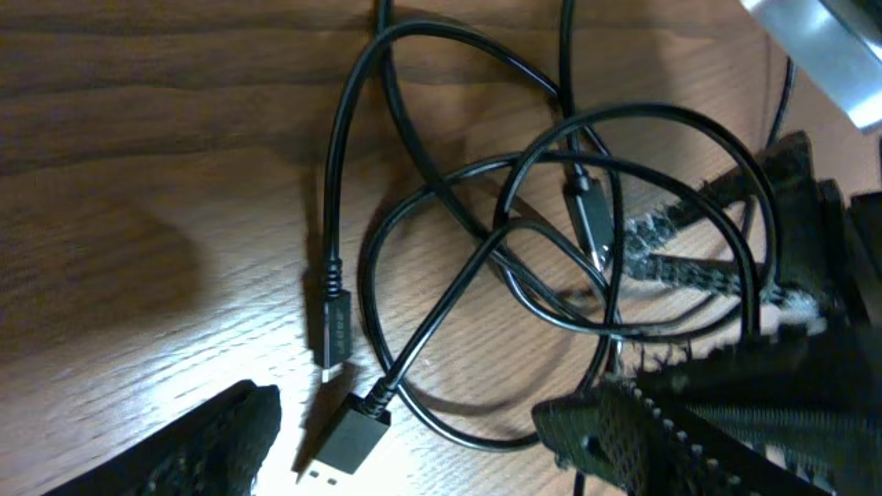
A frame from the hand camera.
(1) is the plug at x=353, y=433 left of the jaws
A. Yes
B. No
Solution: A
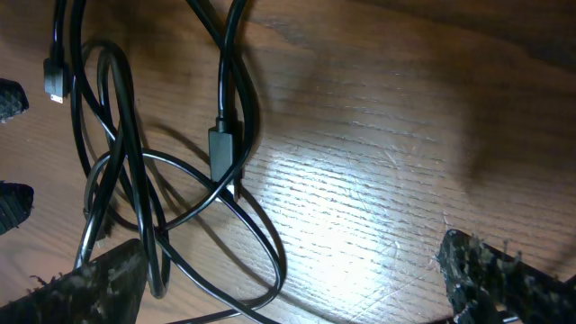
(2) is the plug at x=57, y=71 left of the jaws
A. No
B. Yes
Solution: B
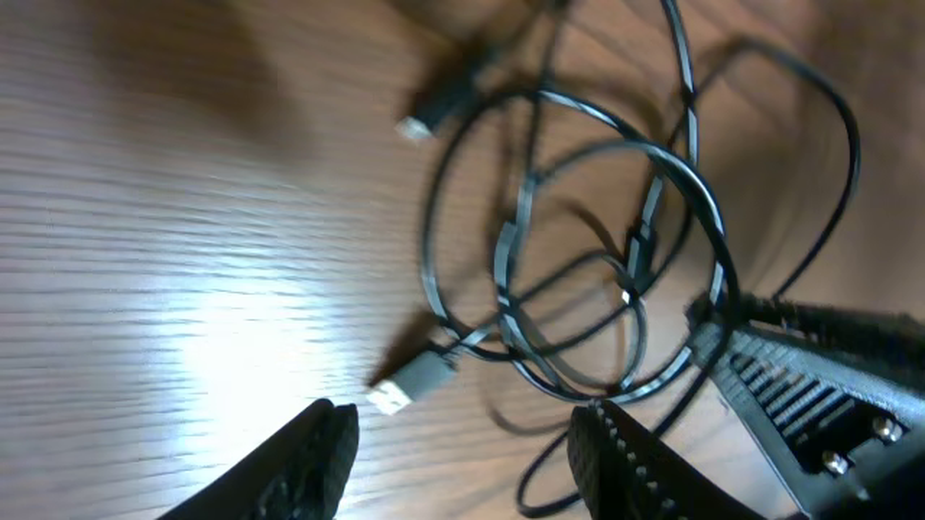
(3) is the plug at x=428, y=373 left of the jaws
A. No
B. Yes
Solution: B
